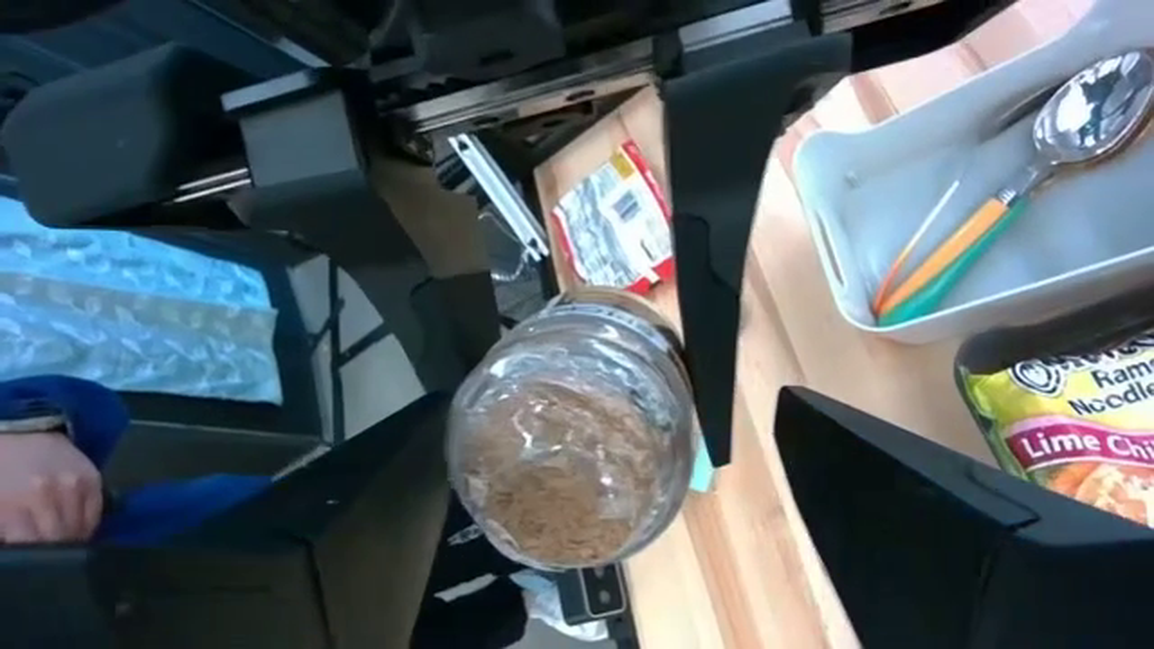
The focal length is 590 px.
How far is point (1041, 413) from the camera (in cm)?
25.9
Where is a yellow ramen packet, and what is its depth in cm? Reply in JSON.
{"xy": [1068, 404], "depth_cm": 25.9}
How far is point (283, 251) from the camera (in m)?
2.762
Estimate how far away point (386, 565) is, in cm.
7.5
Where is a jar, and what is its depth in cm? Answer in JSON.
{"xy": [570, 415], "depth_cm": 8.6}
